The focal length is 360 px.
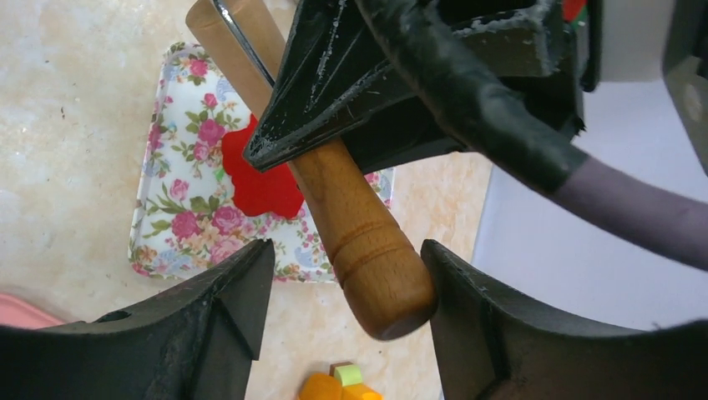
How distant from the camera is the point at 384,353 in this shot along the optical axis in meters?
0.51

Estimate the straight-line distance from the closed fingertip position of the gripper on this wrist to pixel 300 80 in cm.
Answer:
7.3

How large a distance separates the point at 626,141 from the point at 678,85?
0.55 m

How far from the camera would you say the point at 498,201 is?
0.68 meters

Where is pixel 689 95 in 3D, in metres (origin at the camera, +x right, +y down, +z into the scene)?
(0.098, -0.031, 0.104)

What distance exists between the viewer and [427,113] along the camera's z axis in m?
0.15

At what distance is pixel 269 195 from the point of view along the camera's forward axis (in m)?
0.39

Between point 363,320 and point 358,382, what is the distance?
1.257 ft

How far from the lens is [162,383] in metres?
0.07

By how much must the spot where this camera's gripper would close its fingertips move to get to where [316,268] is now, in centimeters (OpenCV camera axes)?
(-4.1, 5.9, 28.4)

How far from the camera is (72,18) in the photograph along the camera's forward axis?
282mm

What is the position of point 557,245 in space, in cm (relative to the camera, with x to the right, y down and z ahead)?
(32.5, 6.9, 57.3)

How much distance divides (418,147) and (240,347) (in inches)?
3.97

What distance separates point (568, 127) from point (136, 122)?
0.33m

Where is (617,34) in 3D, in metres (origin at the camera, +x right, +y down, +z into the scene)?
(0.080, -0.051, 0.108)

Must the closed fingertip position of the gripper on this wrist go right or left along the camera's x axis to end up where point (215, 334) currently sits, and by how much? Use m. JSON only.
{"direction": "left", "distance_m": 0.031}

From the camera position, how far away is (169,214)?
1.076ft

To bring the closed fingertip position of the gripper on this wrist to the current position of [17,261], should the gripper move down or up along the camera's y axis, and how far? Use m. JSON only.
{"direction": "down", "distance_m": 0.023}

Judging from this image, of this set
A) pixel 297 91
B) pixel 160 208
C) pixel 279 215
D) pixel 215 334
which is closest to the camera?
pixel 215 334

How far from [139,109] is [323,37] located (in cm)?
23.9

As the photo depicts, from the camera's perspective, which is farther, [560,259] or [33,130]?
[560,259]

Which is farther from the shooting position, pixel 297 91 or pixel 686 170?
pixel 686 170

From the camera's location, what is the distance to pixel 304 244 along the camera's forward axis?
42.1cm

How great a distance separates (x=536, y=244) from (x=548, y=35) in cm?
57.7

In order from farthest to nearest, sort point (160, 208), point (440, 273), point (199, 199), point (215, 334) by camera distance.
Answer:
1. point (199, 199)
2. point (160, 208)
3. point (440, 273)
4. point (215, 334)

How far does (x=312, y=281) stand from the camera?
1.365 feet

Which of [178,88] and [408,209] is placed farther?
[408,209]
